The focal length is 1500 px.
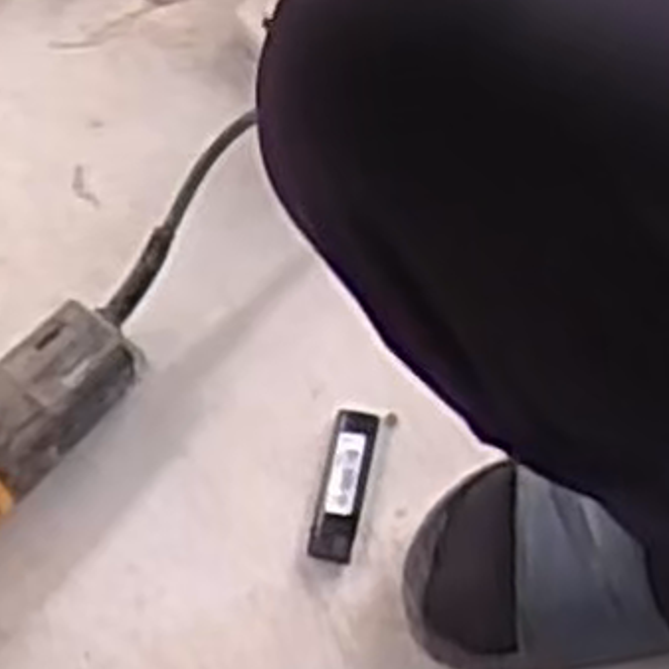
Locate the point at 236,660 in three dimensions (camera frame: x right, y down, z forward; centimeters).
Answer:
(-4.6, 15.5, 73.3)

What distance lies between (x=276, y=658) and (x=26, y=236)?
0.266m

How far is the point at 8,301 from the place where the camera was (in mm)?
809

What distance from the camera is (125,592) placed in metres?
0.750

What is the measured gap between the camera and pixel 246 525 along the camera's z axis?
758mm

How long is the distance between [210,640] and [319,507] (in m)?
0.081

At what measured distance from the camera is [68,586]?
754mm

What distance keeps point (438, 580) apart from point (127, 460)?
0.563 ft

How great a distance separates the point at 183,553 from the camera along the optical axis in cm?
75.5

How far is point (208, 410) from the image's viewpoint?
77.9 centimetres

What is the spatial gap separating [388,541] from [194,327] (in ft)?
0.501

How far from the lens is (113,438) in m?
0.776

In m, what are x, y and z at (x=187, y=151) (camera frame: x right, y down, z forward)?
(-0.081, -0.102, 0.833)

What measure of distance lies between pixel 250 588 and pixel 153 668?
0.058 m

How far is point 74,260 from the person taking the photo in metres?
0.821

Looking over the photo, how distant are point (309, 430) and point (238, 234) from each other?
4.41 inches

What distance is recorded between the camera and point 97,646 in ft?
2.431

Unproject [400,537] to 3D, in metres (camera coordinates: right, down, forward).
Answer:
(0.033, 0.099, 0.740)
